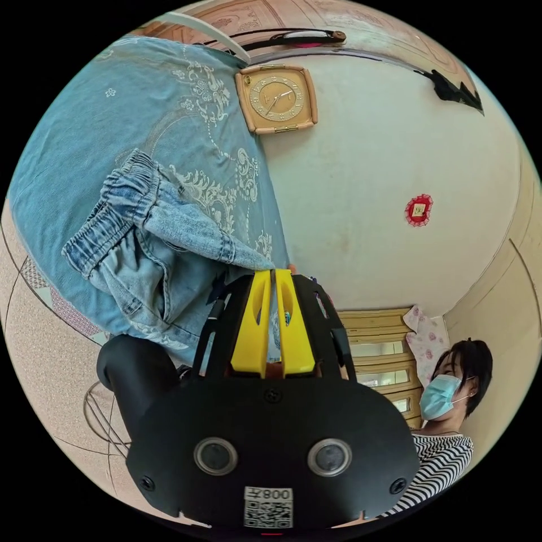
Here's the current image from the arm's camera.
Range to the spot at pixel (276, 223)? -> 1024 mm
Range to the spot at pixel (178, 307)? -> 222 mm
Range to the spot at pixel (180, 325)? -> 265 mm
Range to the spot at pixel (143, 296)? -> 145 mm
